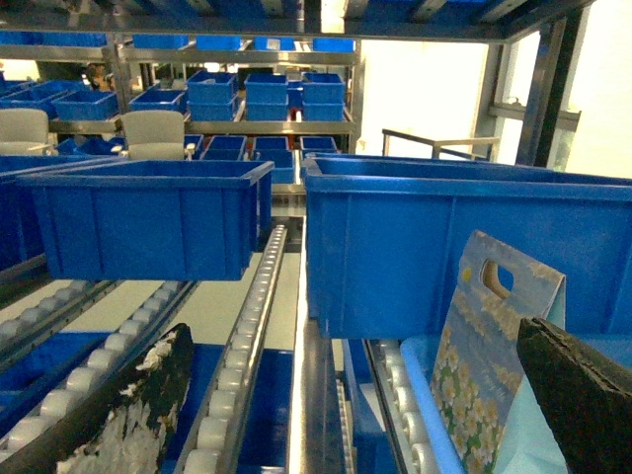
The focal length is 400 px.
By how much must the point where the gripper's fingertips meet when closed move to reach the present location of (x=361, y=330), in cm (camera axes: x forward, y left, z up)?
(31.5, -3.0, -6.5)

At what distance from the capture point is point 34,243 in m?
0.686

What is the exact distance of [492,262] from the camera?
0.963 feet

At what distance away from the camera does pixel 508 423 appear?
0.240 meters

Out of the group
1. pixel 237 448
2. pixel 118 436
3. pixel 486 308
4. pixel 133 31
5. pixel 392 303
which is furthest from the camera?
pixel 133 31

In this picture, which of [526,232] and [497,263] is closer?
[497,263]

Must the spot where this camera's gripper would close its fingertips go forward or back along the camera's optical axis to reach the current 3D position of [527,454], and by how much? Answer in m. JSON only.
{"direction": "forward", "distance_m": 0.157}

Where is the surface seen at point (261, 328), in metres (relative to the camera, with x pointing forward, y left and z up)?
(0.522, 0.083, -0.107)

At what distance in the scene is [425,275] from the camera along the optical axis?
398 millimetres

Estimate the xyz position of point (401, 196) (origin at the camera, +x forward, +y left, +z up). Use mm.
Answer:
(372, -72, 47)

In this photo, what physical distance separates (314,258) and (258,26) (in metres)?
0.673

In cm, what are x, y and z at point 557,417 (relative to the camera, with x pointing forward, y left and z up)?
(8.8, -5.2, -3.8)

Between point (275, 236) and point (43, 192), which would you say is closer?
point (43, 192)

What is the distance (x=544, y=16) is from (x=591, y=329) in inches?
25.17

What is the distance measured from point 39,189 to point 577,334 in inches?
29.30

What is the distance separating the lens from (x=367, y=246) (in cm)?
38.7

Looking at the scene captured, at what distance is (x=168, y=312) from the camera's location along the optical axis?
1.952 ft

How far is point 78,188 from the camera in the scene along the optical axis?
0.595 meters

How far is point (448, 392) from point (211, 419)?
7.93 inches

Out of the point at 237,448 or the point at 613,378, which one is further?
the point at 237,448

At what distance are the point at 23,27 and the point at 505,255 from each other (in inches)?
41.79

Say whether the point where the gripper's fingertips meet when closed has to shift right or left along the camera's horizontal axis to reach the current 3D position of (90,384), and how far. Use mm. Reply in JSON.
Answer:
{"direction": "left", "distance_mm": 243}

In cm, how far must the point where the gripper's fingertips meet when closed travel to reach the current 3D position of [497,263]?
21.7

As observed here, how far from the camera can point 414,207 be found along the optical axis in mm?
376

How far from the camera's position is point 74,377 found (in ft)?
1.292

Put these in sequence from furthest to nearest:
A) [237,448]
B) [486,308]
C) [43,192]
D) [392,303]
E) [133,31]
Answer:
[133,31]
[43,192]
[392,303]
[237,448]
[486,308]

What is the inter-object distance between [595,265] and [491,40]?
67.8cm
